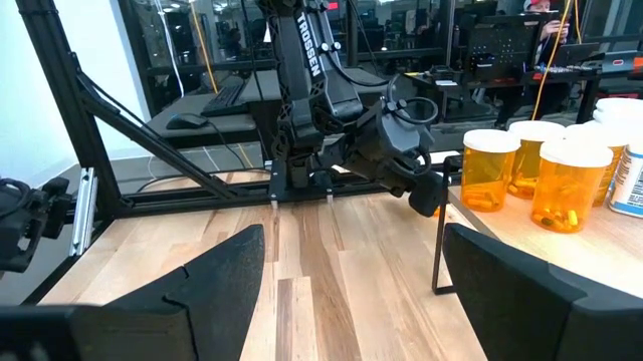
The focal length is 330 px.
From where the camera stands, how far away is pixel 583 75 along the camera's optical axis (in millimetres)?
2219

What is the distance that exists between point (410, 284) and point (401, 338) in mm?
84

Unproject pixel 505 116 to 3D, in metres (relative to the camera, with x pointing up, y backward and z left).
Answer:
(0.473, -2.435, -1.341)

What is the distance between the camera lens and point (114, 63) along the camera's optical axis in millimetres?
2987

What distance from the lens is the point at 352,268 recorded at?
449mm

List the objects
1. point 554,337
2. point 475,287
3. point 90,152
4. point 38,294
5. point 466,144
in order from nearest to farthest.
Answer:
point 554,337 → point 475,287 → point 466,144 → point 38,294 → point 90,152

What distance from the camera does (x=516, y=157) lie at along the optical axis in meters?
0.300

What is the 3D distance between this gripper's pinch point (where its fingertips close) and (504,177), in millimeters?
225

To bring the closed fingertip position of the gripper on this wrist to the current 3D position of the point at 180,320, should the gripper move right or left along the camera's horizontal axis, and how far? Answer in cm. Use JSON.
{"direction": "left", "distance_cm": 3.6}

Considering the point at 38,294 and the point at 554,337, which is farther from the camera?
the point at 38,294

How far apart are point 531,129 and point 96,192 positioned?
2.158ft

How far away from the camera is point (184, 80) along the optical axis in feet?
10.971

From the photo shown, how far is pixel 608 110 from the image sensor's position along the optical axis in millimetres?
296

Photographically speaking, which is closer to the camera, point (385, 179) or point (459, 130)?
point (385, 179)

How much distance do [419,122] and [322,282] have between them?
0.248 m

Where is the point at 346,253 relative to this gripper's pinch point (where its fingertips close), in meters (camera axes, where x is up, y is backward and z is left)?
(-0.090, -0.370, -0.017)

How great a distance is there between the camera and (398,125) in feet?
1.445

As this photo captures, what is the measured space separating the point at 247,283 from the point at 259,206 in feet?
1.788

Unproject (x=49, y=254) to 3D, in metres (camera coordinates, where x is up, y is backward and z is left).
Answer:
(-0.119, -0.509, 0.440)

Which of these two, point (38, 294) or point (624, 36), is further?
point (624, 36)

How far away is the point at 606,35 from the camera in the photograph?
10.985 ft

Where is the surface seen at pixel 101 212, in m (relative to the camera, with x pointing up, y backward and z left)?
(-0.060, -0.589, 0.412)

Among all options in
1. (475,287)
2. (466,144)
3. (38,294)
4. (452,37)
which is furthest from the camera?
(452,37)

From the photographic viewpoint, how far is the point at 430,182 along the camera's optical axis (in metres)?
0.486

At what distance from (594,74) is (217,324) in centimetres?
295.7

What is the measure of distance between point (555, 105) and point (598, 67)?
0.354 metres

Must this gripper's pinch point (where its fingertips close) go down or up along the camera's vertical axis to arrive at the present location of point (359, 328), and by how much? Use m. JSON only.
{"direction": "down", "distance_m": 0.146}
